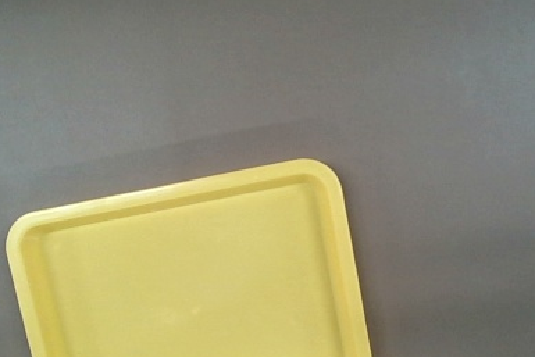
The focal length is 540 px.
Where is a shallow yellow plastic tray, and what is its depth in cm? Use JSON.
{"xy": [191, 310], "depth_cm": 56.0}
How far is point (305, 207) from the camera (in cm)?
54.8
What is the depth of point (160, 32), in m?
0.532
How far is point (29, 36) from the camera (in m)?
0.533
